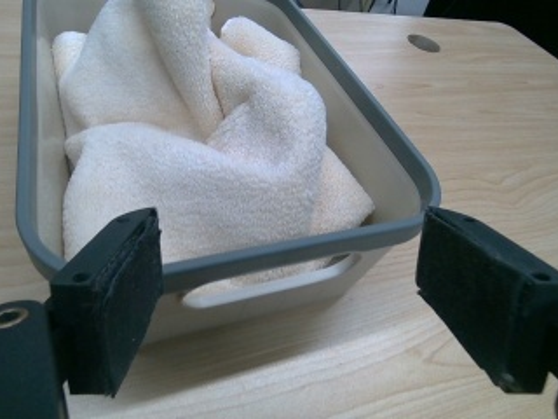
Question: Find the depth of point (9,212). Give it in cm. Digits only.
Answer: 22.3

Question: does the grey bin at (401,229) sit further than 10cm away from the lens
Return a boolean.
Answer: True

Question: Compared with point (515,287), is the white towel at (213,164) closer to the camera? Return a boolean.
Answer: False

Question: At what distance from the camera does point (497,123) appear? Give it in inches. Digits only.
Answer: 17.6

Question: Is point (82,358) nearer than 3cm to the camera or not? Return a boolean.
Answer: False

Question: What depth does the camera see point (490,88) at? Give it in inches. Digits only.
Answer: 19.9

